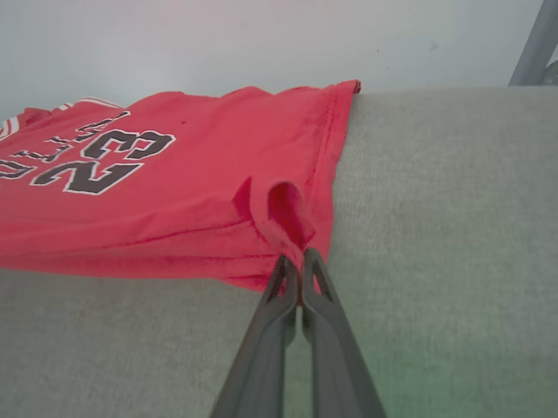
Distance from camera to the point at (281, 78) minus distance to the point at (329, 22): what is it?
roughly 7.3 cm
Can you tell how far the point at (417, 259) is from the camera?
roughly 15.8 cm
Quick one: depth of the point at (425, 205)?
roughly 17.7 cm
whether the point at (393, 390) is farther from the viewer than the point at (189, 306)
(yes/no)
no
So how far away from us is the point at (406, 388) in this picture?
roughly 12.7 cm
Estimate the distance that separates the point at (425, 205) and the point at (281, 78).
roughly 32.3 cm
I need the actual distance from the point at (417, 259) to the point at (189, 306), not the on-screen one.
roughly 13.3 cm
